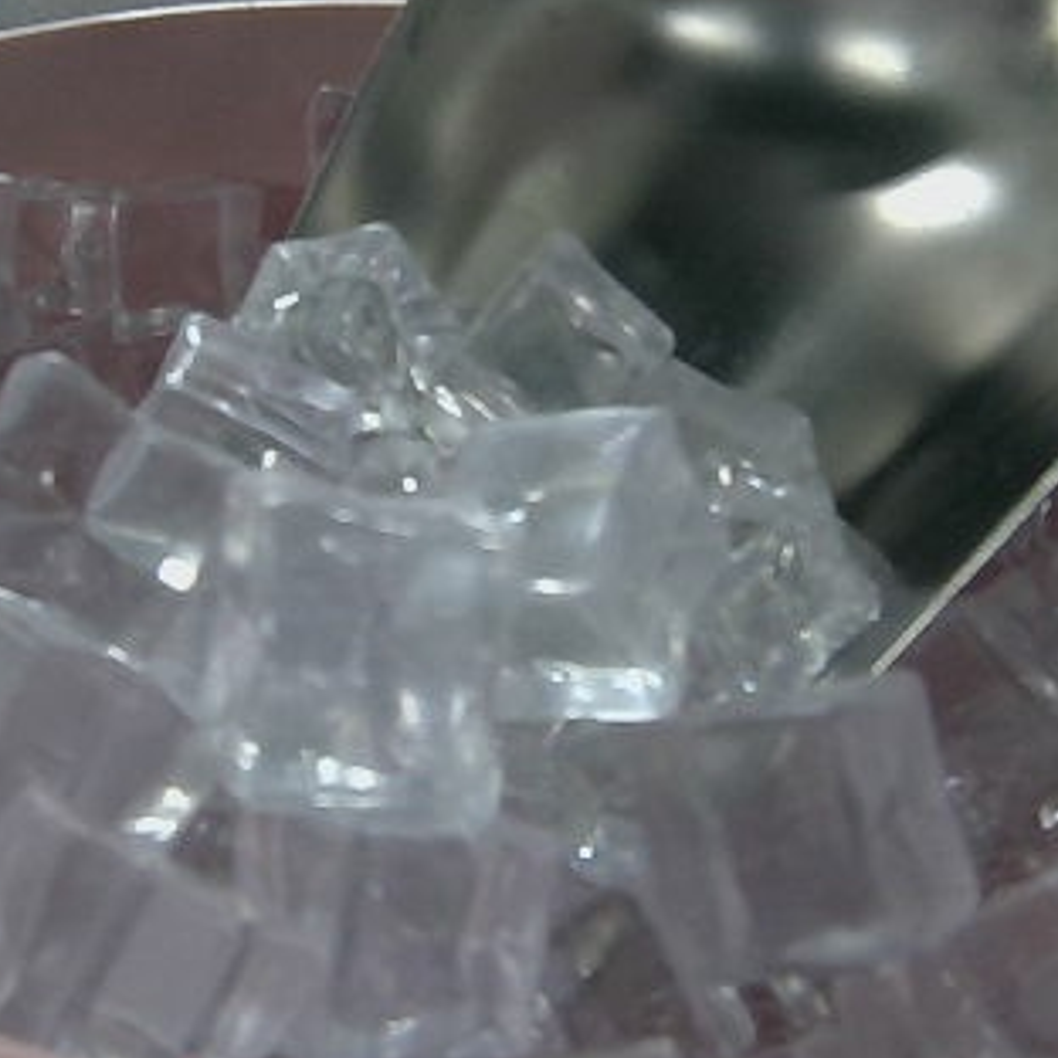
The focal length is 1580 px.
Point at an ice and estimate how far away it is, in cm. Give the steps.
Position in the image: (347, 700)
Edge pixels: (214, 639), (491, 666)
Size in pixels = sqrt((491 - 214)**2 + (666 - 639)**2) = 278 px
Actual size ~ 2.3 cm
Depth = focal length * actual size / size in pixels = 1580 * 2.3 / 278 = 13.1 cm
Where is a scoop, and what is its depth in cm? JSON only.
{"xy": [873, 28], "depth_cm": 17.9}
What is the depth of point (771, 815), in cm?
12.8
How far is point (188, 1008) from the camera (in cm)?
11.2
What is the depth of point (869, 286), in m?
0.175
